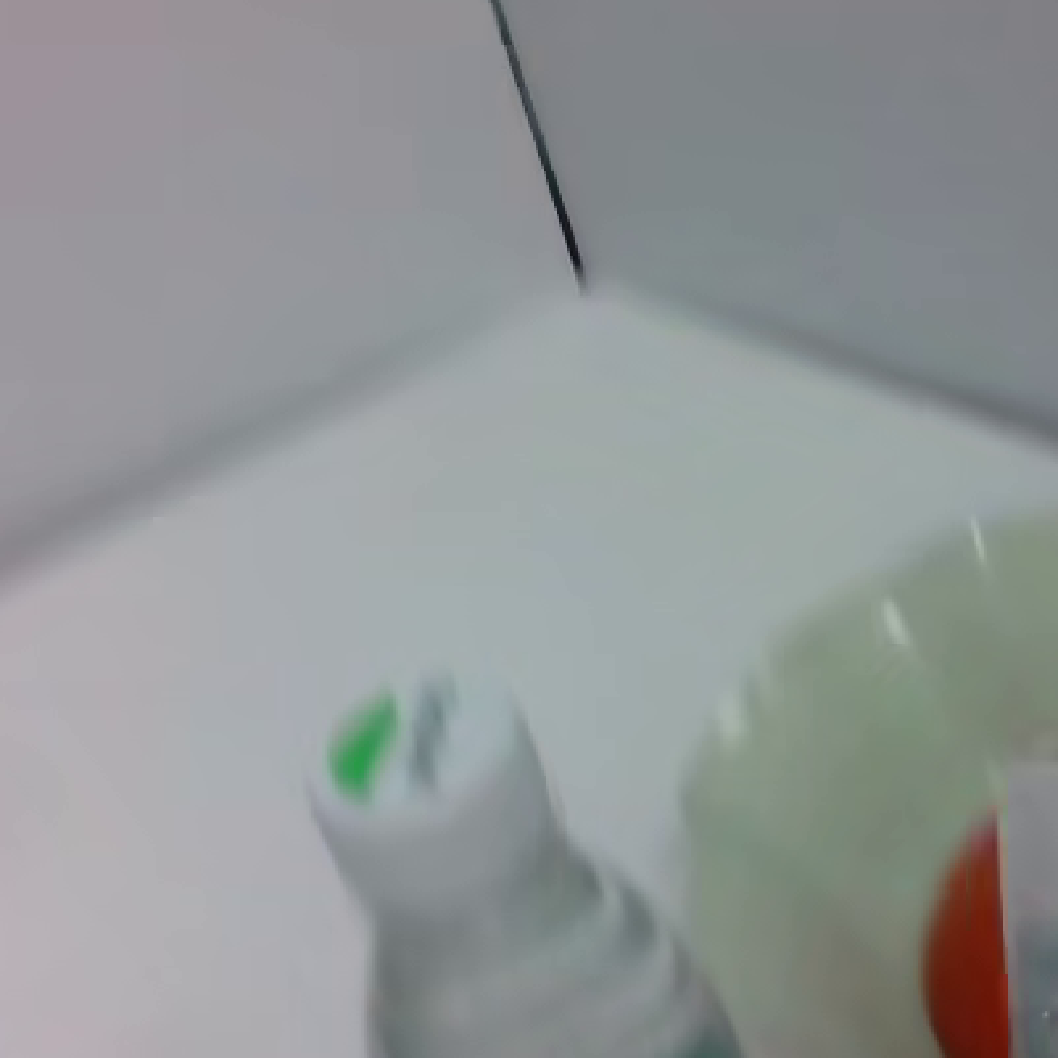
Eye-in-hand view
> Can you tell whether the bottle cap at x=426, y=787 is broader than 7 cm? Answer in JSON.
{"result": false}
